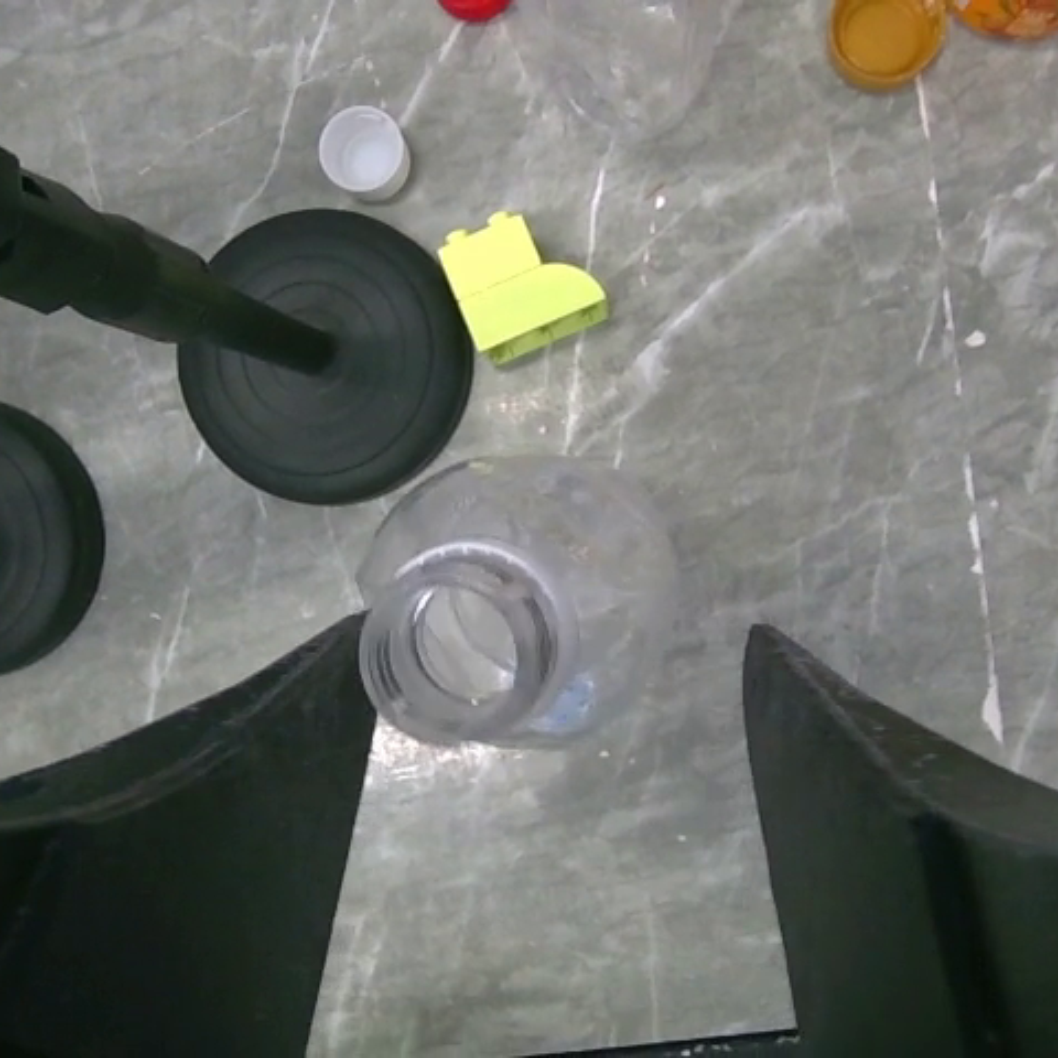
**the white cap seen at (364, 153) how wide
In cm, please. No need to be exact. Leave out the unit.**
3

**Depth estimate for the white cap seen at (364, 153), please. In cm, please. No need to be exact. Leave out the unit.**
31

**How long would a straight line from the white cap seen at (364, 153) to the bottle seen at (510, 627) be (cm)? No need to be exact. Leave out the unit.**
25

